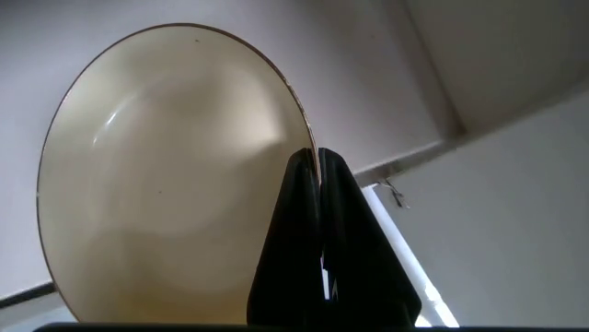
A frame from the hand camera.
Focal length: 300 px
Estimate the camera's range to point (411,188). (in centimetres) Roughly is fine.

roughly 31 cm

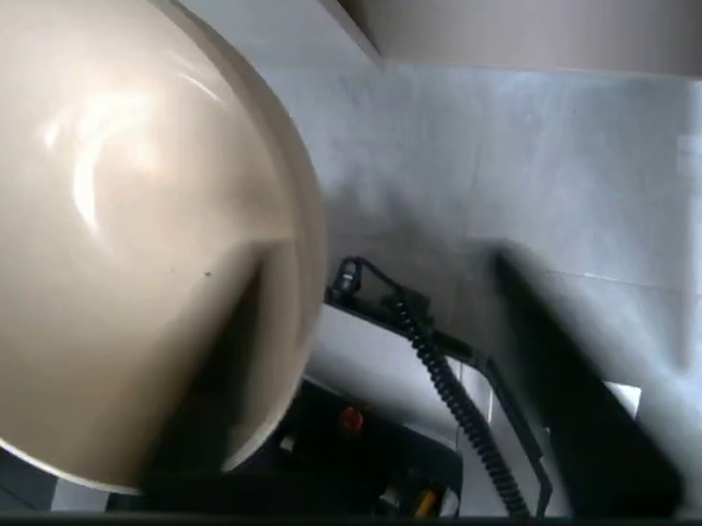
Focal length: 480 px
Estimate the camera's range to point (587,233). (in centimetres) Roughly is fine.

roughly 66 cm

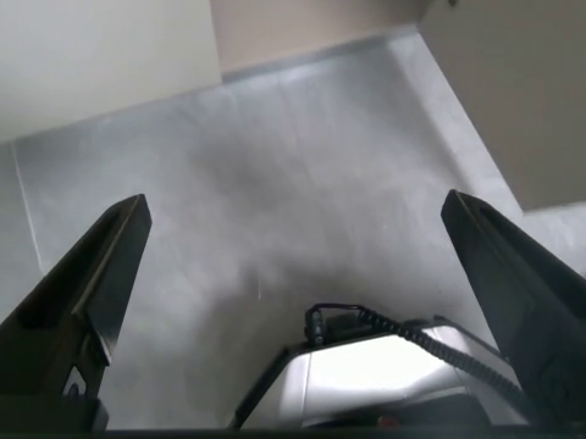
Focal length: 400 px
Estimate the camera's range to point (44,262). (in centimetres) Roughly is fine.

roughly 65 cm

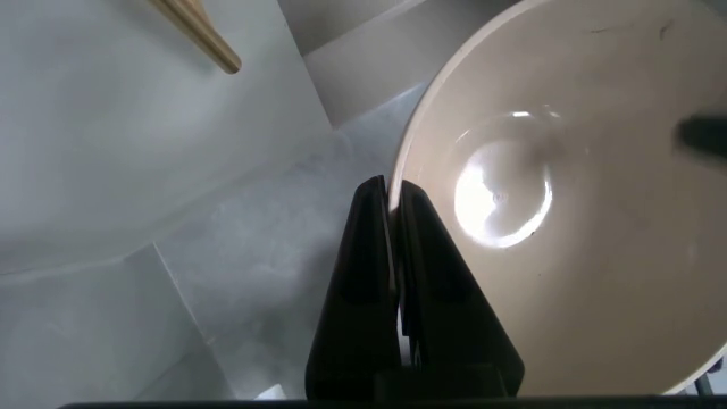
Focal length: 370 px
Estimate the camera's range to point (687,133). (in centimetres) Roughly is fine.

roughly 14 cm

